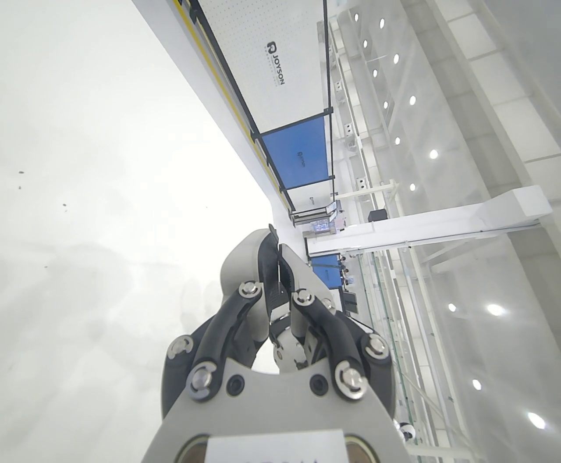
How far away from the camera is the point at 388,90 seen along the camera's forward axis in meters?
5.086

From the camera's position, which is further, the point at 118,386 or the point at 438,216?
the point at 438,216

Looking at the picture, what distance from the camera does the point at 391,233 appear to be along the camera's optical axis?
396.2 cm

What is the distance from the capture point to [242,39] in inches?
64.61

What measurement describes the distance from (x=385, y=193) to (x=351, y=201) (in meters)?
0.869

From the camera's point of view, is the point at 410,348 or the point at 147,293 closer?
the point at 147,293

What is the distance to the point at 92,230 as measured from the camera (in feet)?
0.569

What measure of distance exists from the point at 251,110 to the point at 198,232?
2406 mm

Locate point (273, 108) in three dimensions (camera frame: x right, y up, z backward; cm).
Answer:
(-6.0, 150.3, -217.5)

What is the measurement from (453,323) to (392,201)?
3.069 meters

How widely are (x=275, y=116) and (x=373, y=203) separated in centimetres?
415.2

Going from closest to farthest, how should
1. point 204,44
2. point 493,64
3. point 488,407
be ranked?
point 204,44
point 493,64
point 488,407

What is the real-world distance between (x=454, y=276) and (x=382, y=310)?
1.847 m

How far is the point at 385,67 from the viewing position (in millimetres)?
5038

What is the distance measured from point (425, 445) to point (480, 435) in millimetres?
1097

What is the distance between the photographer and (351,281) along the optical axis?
17.100ft

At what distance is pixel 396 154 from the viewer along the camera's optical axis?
5243 millimetres

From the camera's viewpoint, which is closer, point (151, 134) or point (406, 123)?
point (151, 134)

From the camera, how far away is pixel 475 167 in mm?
3340

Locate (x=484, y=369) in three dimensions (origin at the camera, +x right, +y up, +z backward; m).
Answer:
(3.820, -2.315, -3.546)

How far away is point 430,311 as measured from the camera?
4.553 m

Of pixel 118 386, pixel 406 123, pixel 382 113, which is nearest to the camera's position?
pixel 118 386

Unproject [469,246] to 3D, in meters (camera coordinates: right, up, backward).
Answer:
(3.680, -0.031, -3.777)
